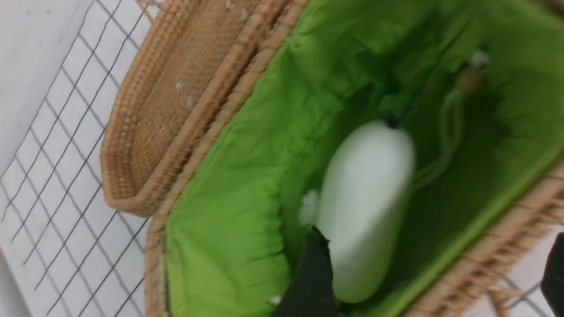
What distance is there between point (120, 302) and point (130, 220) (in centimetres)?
9.5

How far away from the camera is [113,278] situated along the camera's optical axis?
17.83 inches

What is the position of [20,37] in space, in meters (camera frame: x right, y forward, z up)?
(-0.299, 0.451, 0.143)

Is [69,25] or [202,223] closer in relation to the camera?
[202,223]

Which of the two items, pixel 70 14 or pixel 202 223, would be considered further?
pixel 70 14

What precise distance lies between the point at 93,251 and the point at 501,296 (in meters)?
0.42

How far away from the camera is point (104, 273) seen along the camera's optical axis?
46.0 centimetres

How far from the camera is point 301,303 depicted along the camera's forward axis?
78 mm

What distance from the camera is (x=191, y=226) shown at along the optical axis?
0.28 meters

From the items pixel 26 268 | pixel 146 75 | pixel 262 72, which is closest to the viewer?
pixel 262 72

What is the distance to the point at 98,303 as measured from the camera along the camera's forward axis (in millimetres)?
466

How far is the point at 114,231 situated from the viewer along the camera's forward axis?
17.78 inches

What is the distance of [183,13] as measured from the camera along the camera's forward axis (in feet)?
1.25

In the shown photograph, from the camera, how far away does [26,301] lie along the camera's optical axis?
21.23 inches

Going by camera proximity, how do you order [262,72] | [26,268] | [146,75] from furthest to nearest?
[26,268] → [146,75] → [262,72]

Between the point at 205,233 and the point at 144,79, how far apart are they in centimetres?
19.6

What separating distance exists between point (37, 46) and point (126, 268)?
284 millimetres

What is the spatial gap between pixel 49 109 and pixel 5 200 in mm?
162

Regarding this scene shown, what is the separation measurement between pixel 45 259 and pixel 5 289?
4.35 inches

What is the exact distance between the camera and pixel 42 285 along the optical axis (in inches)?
20.61

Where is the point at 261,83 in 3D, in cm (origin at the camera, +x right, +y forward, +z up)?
(-1.4, 24.1, 4.9)

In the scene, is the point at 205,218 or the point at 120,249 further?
the point at 120,249

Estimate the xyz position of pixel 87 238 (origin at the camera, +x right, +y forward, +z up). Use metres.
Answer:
(-0.234, 0.476, -0.090)
